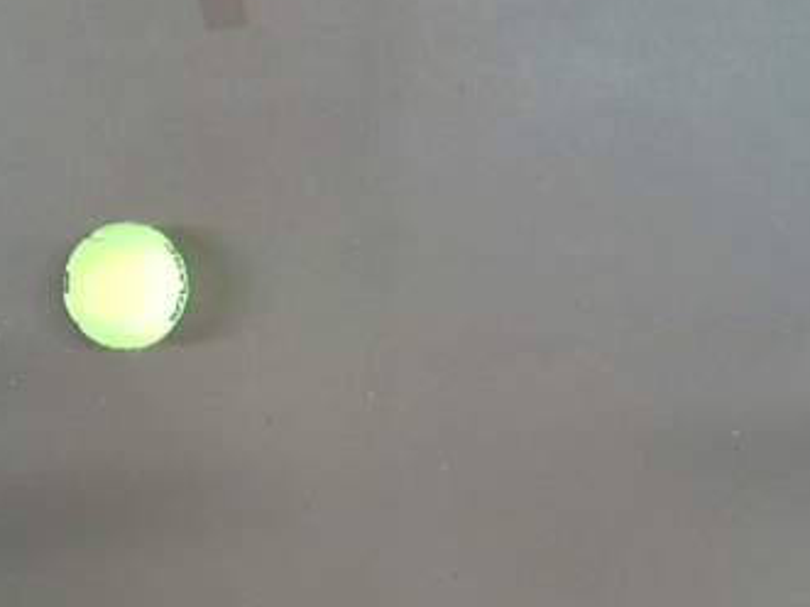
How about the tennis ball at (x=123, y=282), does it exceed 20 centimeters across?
No.

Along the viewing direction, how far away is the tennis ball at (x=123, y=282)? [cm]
50.7 centimeters or so.

